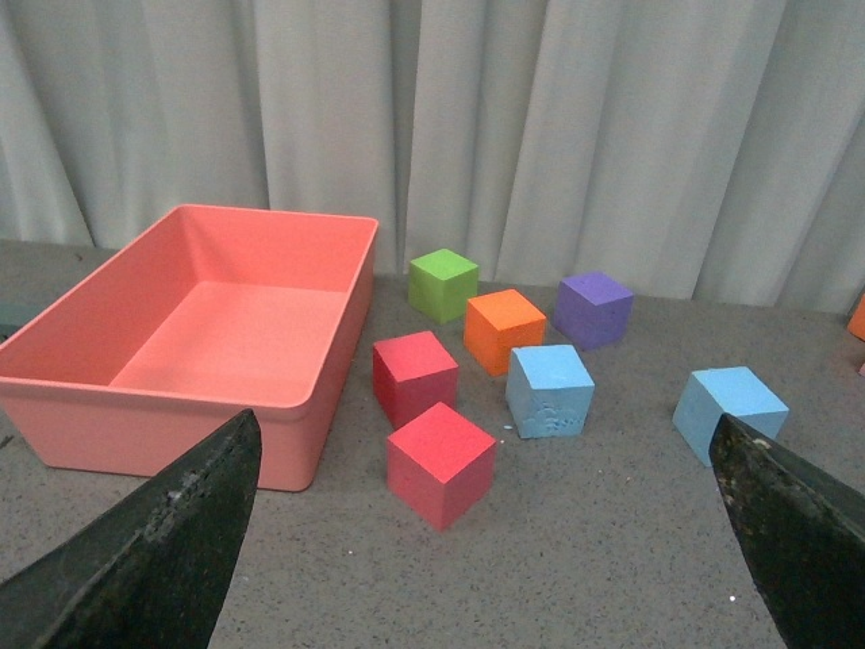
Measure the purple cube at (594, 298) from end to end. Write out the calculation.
True size ≈ 9.6 cm
Edge pixels: (585, 350), (600, 271)
Size in pixels = √((600 − 585)² + (350 − 271)²) = 80 px
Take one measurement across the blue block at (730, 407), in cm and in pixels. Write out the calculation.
True size ≈ 8.5 cm
Edge pixels: (691, 447), (759, 379)
Size in pixels = √((759 − 691)² + (447 − 379)²) = 96 px
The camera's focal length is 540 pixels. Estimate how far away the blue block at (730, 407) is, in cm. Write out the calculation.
Depth = focal length × true size / size in pixels = 540 × 8.5 / 96 = 47.8 cm
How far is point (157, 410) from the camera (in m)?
0.37
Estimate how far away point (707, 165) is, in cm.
61.2
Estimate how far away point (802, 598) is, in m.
0.08
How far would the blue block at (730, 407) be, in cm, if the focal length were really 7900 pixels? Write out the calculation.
Depth = focal length × true size / size in pixels = 7900 × 8.5 / 96 = 699.5 cm
